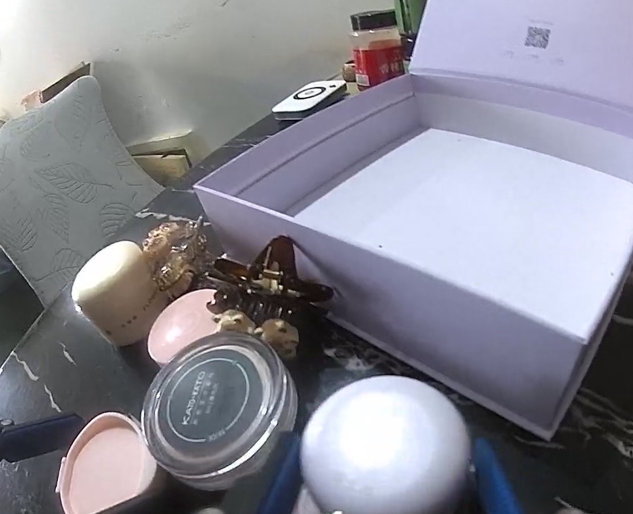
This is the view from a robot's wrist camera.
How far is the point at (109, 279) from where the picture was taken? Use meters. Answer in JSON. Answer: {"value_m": 0.210}
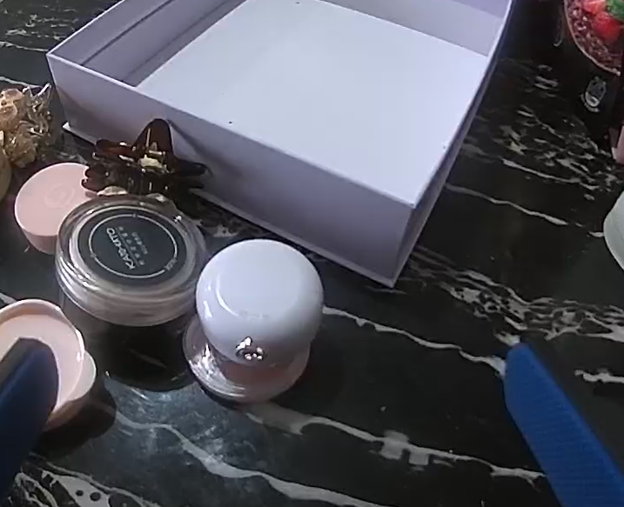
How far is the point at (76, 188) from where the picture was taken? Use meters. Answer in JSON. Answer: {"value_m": 0.257}
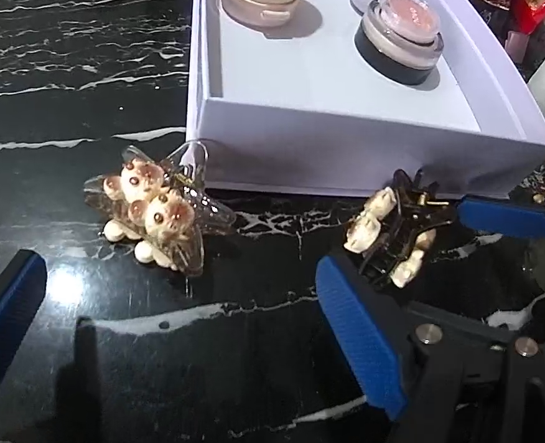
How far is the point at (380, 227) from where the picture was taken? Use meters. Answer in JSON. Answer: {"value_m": 0.176}
